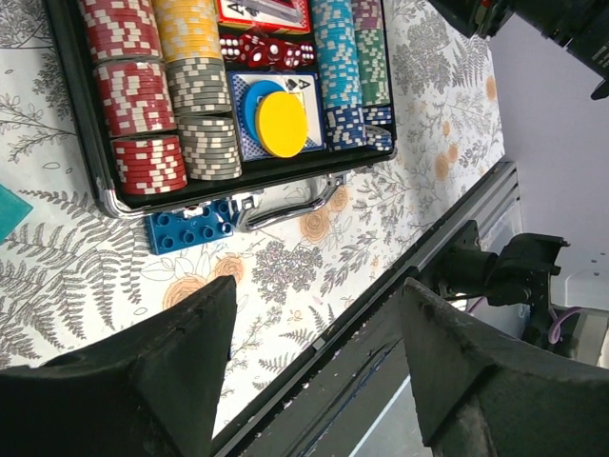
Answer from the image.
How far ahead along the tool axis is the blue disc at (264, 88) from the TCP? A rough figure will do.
About 20 cm.
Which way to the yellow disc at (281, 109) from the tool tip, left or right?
Left.
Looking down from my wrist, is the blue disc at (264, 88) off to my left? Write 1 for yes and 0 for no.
1
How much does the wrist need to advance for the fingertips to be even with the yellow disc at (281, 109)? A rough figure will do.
About 19 cm.
